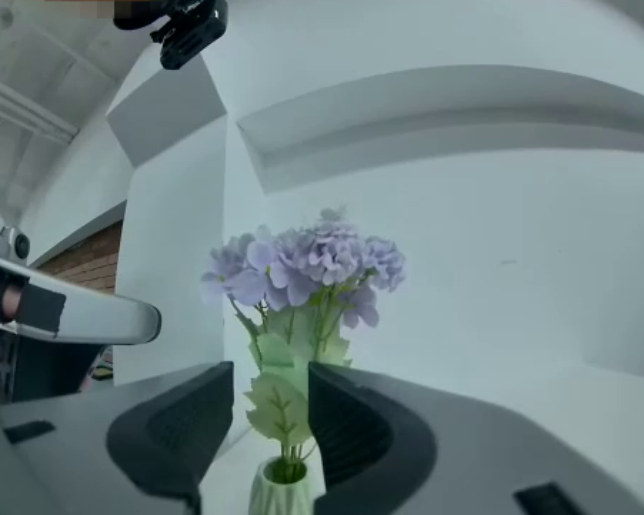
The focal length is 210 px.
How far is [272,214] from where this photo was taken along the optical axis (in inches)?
22.02

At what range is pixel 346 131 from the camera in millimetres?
572

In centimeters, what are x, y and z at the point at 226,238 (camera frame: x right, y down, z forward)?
(-17.6, -3.6, 37.2)

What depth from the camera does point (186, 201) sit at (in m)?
0.409

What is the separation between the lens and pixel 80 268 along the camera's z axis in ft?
2.523

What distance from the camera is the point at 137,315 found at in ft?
0.271

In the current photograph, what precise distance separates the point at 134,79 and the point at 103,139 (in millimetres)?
855

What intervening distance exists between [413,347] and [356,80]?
593 millimetres

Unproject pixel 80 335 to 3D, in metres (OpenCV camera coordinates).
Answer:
(-0.106, 0.037, 0.056)

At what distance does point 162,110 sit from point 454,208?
0.785 metres

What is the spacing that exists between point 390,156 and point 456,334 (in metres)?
0.438

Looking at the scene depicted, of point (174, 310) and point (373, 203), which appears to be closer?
point (174, 310)

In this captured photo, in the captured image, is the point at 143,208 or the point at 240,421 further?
the point at 143,208

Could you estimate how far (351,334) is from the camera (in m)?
0.452

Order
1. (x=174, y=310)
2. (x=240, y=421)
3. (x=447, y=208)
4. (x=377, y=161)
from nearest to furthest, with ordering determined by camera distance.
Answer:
(x=240, y=421)
(x=174, y=310)
(x=447, y=208)
(x=377, y=161)

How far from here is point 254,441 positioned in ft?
1.023

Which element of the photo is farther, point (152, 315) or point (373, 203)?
point (373, 203)

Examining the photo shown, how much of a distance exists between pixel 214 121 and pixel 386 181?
0.456m

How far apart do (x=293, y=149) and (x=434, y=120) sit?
40.9 centimetres

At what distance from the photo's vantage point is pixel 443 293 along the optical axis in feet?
1.446

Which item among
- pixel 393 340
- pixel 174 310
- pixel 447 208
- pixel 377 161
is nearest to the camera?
pixel 174 310

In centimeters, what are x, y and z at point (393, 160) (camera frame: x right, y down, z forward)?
(18.7, -24.3, 52.8)

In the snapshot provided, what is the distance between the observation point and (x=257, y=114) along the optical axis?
1.541 feet
